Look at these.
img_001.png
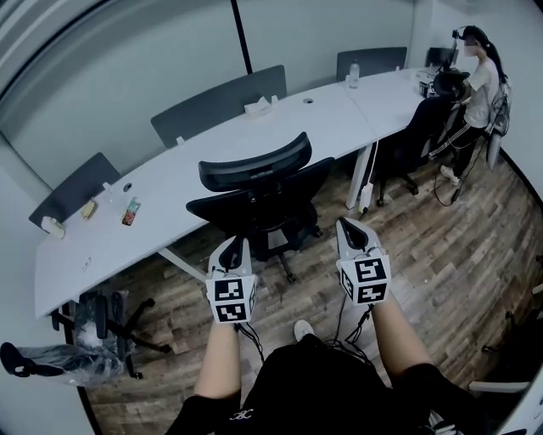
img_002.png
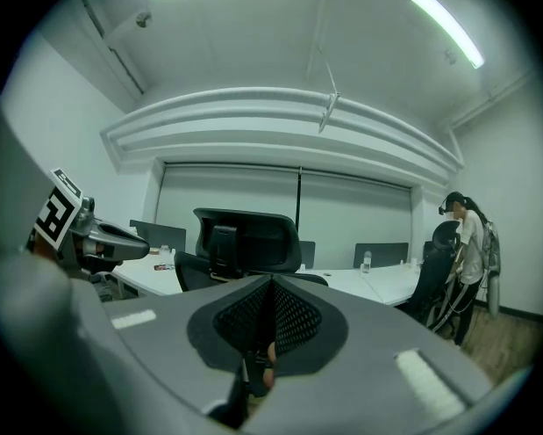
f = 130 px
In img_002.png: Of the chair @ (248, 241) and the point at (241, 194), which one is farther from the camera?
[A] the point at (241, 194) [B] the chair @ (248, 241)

A

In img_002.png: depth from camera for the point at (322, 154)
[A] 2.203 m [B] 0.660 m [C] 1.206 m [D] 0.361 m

C

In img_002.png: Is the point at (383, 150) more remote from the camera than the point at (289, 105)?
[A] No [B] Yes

B

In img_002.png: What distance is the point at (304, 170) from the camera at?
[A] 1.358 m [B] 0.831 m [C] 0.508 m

A

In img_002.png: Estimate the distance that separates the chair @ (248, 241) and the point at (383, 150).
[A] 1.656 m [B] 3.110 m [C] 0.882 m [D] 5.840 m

A

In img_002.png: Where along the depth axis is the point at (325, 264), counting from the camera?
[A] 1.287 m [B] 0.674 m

A

